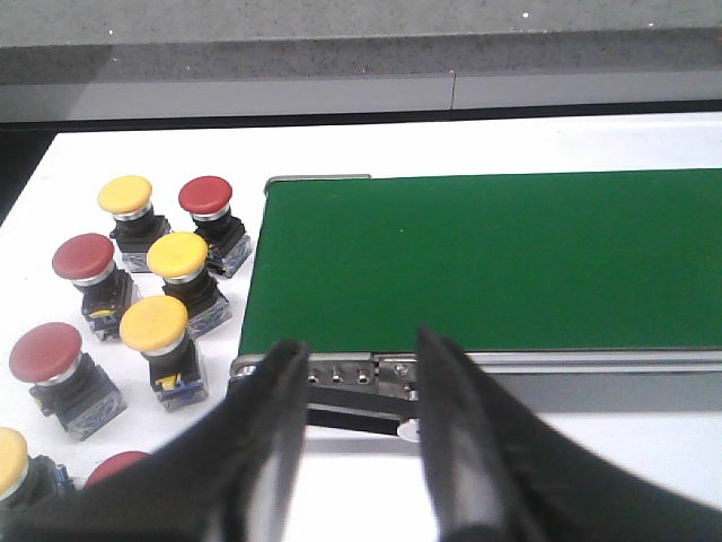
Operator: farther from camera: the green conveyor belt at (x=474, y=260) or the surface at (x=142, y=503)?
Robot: the green conveyor belt at (x=474, y=260)
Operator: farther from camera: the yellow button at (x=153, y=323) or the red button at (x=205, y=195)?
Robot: the red button
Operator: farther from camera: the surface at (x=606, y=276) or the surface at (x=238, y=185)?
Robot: the surface at (x=238, y=185)
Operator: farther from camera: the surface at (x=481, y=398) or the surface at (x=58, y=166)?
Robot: the surface at (x=58, y=166)
